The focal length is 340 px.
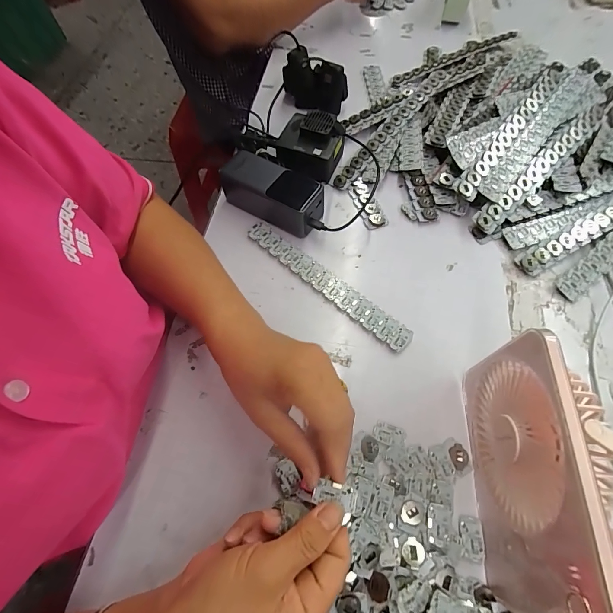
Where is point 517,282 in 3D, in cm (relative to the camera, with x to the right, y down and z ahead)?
(24.3, -2.8, 38.7)

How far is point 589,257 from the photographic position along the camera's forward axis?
0.39 m

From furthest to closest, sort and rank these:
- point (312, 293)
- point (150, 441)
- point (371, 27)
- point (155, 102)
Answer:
point (155, 102) → point (371, 27) → point (312, 293) → point (150, 441)

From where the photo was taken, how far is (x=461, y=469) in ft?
0.99

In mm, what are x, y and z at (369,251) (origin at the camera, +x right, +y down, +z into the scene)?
(78, -68, 415)

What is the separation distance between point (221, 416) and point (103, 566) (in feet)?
0.48

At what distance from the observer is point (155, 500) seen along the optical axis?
0.30 m

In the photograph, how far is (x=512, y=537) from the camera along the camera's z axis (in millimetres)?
275

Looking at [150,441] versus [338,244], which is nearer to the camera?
[150,441]

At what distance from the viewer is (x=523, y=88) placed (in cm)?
46.5

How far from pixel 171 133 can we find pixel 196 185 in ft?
0.52

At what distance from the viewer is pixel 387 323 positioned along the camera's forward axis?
36.6 cm

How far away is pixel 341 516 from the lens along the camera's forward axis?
22.5 centimetres

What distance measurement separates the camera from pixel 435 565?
0.26 m

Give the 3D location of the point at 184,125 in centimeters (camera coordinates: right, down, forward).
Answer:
(-34.2, -51.0, 94.6)

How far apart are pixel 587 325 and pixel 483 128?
0.893ft

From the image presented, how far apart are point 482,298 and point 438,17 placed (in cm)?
60.9

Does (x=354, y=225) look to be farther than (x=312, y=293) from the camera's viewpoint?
Yes

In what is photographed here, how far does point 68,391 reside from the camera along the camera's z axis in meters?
0.20

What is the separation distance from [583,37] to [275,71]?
0.57 m

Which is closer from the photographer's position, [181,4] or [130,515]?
[130,515]

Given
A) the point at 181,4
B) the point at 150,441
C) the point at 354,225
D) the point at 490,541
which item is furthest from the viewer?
the point at 181,4

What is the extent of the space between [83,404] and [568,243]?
49.7cm
